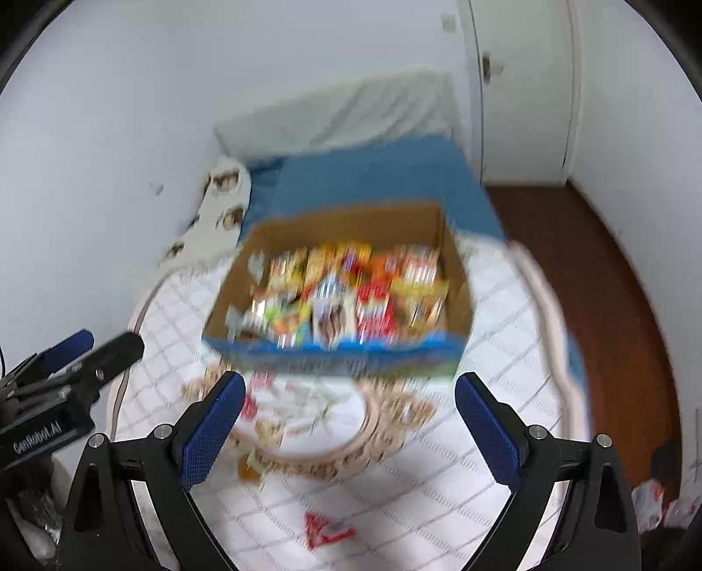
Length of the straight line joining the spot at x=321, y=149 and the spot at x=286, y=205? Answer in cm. 59.3
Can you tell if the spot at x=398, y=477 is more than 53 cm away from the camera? No.
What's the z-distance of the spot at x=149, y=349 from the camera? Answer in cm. 43.0
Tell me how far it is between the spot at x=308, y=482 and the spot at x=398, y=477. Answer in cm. 12.1
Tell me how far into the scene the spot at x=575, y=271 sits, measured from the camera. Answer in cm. 117.9
